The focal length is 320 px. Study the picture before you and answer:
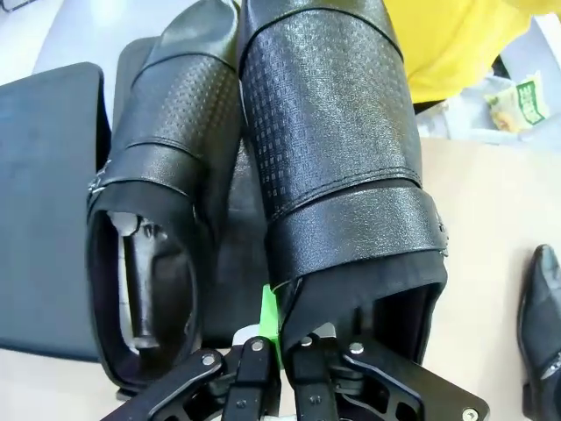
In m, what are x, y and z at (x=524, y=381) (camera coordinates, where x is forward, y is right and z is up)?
(0.319, 0.349, -0.240)

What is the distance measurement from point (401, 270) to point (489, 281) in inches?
13.40

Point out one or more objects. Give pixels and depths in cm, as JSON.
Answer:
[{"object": "black stand", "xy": [44, 220], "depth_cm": 21.0}]

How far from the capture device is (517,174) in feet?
1.22

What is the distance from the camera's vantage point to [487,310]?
1.089 feet

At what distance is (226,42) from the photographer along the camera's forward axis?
187mm

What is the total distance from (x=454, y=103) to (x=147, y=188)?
5.670 feet

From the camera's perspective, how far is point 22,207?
0.676ft

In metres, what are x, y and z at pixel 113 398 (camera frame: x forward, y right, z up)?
(0.268, -0.183, -0.196)

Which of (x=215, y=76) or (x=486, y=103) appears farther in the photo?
(x=486, y=103)

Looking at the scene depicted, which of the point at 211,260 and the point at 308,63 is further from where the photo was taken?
the point at 211,260

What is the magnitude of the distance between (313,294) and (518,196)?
1.386 feet

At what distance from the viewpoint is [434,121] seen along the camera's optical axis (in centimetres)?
142.8

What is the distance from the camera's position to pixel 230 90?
0.19m

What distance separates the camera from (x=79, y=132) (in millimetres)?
208

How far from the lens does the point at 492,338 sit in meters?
0.33

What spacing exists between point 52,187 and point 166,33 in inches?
5.89

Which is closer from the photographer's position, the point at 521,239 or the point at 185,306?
the point at 185,306
